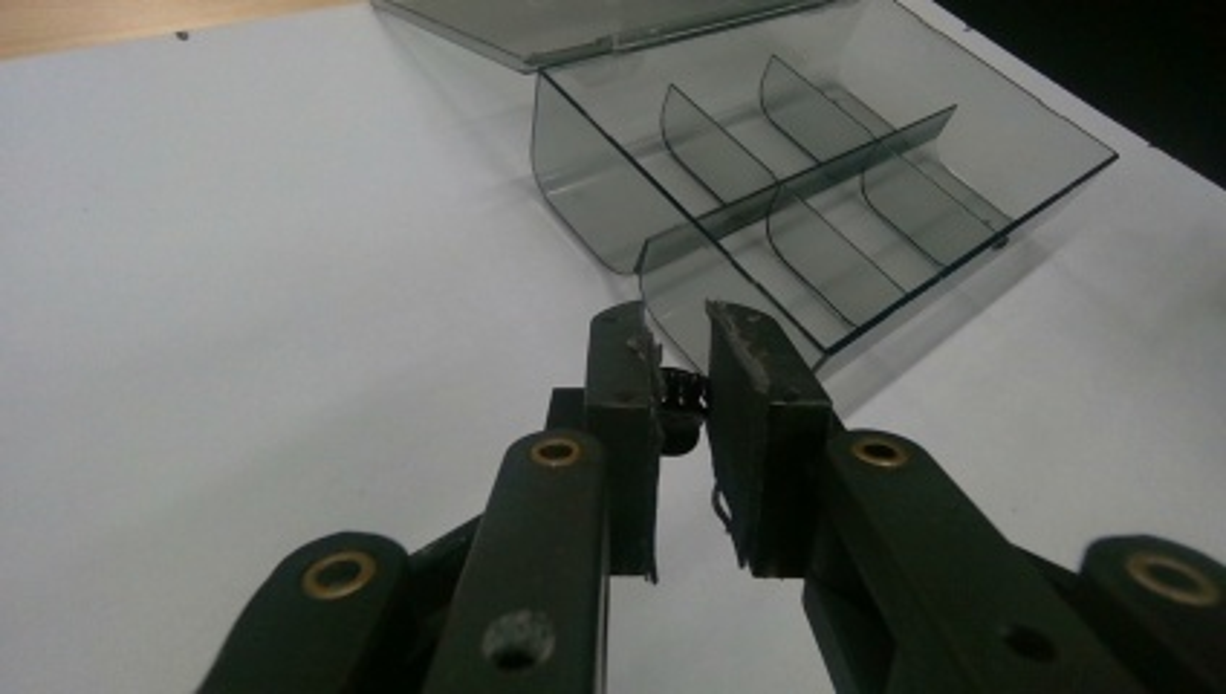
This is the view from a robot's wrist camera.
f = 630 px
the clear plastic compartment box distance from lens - 22.0 cm
